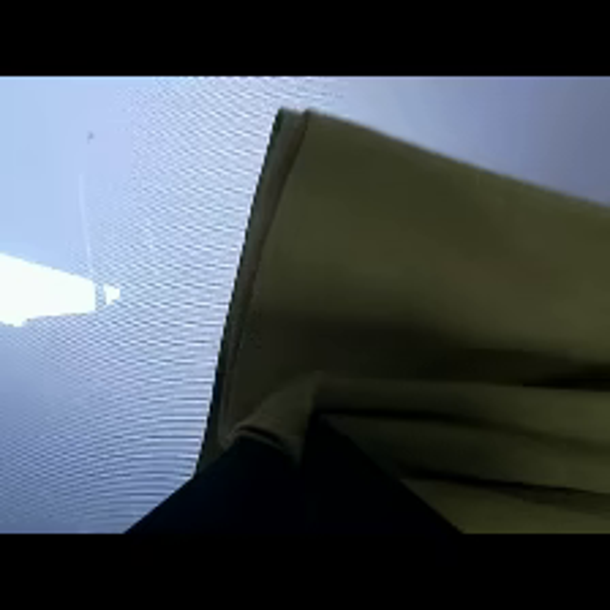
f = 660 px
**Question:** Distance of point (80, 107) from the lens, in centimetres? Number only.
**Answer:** 18.7

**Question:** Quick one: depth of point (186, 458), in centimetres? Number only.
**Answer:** 21.7

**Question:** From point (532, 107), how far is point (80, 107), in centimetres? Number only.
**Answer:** 14.2

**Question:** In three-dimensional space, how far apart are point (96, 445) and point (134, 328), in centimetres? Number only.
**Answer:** 4.0

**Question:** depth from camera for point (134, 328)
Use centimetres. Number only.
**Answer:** 20.4

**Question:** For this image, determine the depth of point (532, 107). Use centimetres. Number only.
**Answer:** 21.3

